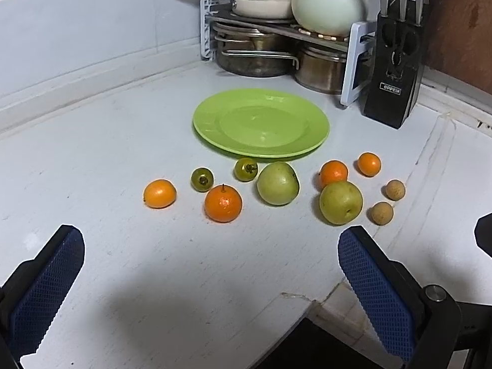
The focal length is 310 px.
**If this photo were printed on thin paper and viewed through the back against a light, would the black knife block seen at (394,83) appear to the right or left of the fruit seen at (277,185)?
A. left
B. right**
A.

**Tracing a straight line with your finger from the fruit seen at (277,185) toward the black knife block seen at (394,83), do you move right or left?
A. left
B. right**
B.

